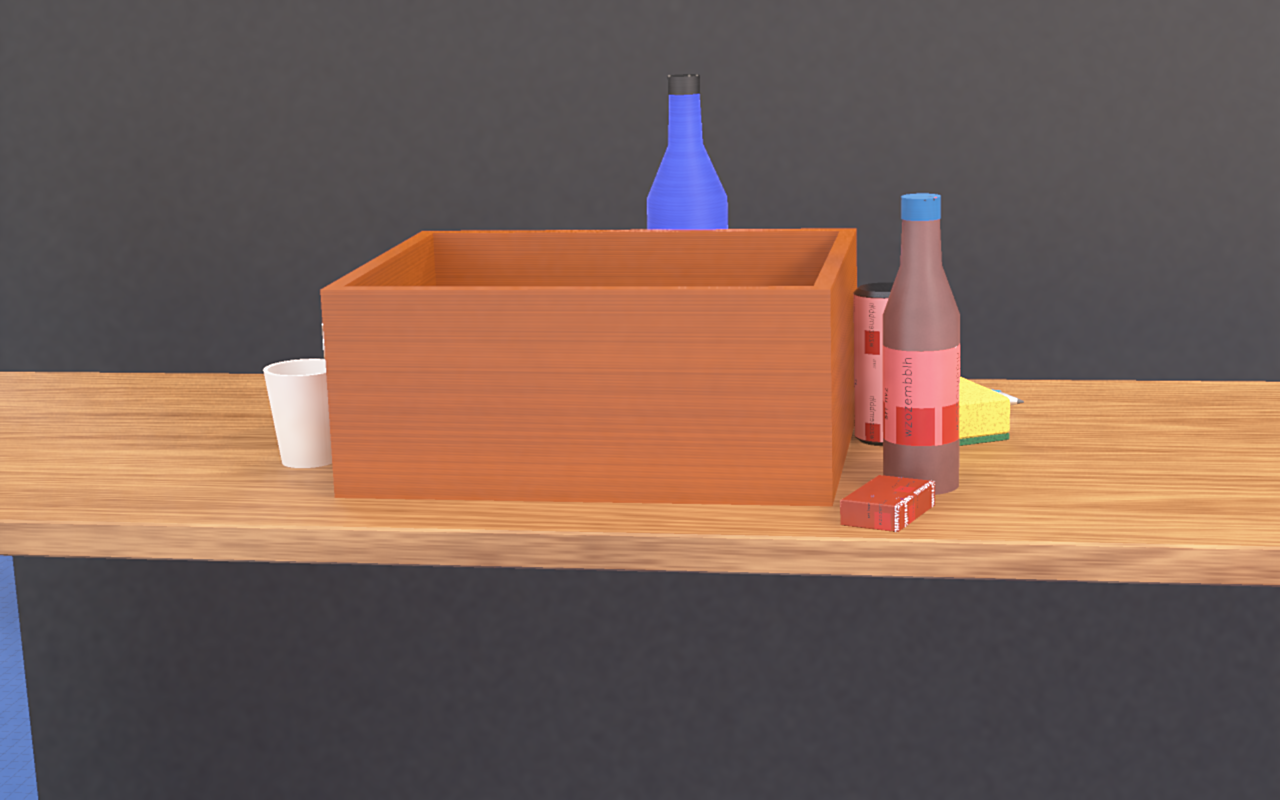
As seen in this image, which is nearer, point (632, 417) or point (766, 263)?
point (632, 417)

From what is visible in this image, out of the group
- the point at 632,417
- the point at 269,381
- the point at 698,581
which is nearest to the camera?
the point at 632,417

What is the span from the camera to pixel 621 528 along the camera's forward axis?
1.551 meters

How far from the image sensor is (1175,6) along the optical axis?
2120 millimetres

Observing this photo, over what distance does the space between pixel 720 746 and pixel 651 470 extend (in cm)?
86.8

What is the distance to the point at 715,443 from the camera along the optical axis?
5.229 feet

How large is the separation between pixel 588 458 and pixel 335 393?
20.9cm

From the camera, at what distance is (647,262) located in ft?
6.113

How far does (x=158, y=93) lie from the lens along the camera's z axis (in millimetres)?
2331

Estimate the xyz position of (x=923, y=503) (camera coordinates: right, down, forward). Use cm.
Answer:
(21.5, 7.8, 155.9)

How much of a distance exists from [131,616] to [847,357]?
1.131 m

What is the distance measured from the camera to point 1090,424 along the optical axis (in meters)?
1.812

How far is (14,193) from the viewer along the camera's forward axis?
94.06 inches

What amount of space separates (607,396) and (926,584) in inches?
32.18

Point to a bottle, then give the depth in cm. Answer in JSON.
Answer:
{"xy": [921, 356], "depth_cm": 158.5}

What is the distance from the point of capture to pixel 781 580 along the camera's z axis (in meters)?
2.338

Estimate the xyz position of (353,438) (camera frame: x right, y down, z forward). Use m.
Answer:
(-0.228, 0.031, 1.643)

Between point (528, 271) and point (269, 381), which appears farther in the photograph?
point (528, 271)
